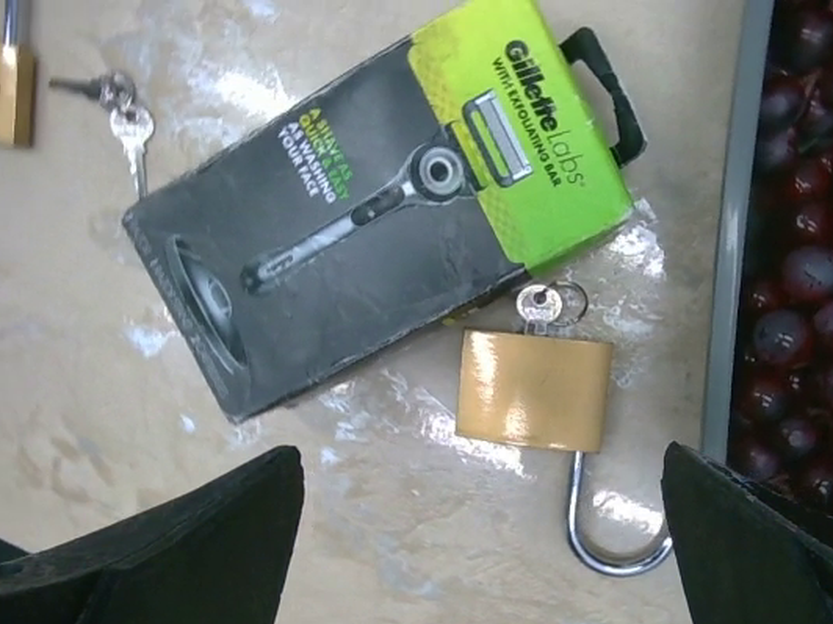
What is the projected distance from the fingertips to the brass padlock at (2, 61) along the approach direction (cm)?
21.6
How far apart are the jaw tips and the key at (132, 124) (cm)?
26.5
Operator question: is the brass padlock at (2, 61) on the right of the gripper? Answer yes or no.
No
